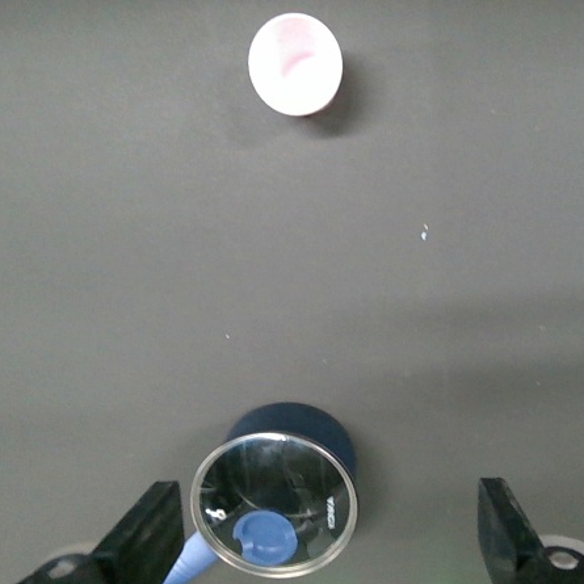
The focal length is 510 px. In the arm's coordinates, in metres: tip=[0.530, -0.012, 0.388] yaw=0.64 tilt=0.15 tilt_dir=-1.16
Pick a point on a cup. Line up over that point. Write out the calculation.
Cup: pixel (294, 53)
Going straight down, the gripper lands at: (366, 295)
Offset right in the picture ~ -0.054 m
Offset up in the picture ~ 0.221 m
Picture right, in the arm's axes = (cos(yaw), sin(yaw)) = (cos(0.64), sin(0.64)) = (0.802, 0.597)
Picture up, in the arm's axes = (-sin(yaw), cos(yaw)) = (-0.597, 0.802)
Move = offset right * picture right + offset up * picture up = -0.054 * (0.802, 0.597) + 0.221 * (-0.597, 0.802) = (-0.175, 0.145) m
Goal = tip + move = (0.530, -0.012) + (-0.175, 0.145) = (0.355, 0.133) m
Distance to move = sqrt((-0.175)**2 + 0.145**2) = 0.227 m
Lined up already (within 0.02 m)? 0.227 >= 0.02, so no
